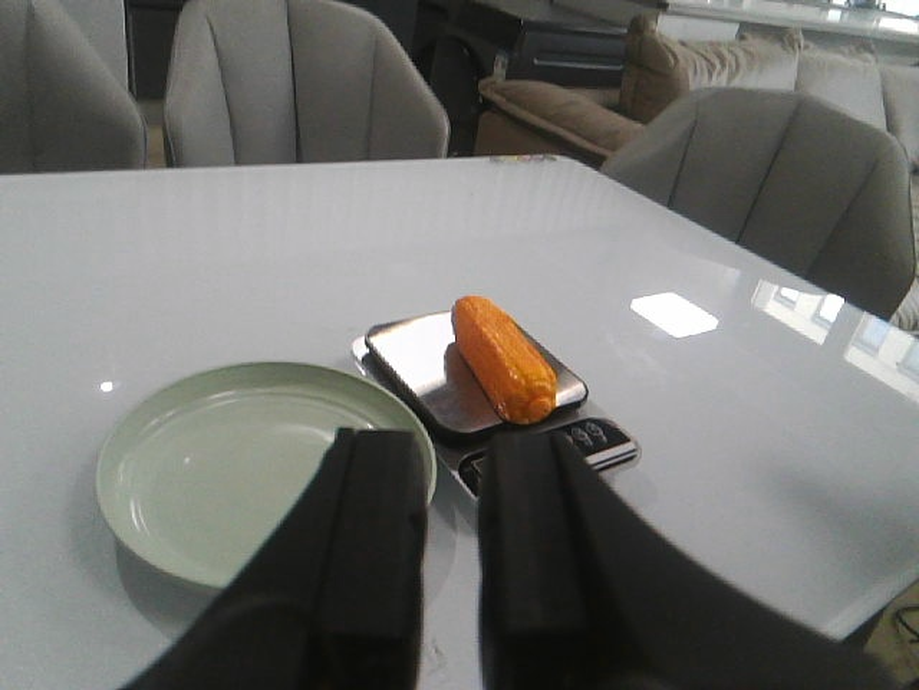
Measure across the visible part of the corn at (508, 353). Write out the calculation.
Real size ≈ 4.7 cm
Edges: (475, 374), (529, 342)
Size in pixels = √((529 − 475)² + (374 − 342)²) = 63 px
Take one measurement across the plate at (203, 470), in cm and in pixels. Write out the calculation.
Real size ≈ 19.3 cm
Edges: (108, 522), (400, 401)
Size in pixels = √((400 − 108)² + (522 − 401)²) = 316 px
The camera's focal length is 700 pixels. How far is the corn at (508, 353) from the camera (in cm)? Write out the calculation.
Depth = focal length × real size ÷ size in pixels = 700 × 4.7 ÷ 63 = 52.2 cm
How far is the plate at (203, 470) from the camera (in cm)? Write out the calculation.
Depth = focal length × real size ÷ size in pixels = 700 × 19.3 ÷ 316 = 42.8 cm
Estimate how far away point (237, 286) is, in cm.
65.5
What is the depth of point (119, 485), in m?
0.401
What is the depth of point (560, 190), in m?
1.053
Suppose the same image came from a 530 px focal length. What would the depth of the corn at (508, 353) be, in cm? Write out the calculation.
Depth = focal length × real size ÷ size in pixels = 530 × 4.7 ÷ 63 = 39.5 cm
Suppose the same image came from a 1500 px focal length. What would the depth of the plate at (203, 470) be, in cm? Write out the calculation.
Depth = focal length × real size ÷ size in pixels = 1500 × 19.3 ÷ 316 = 91.6 cm
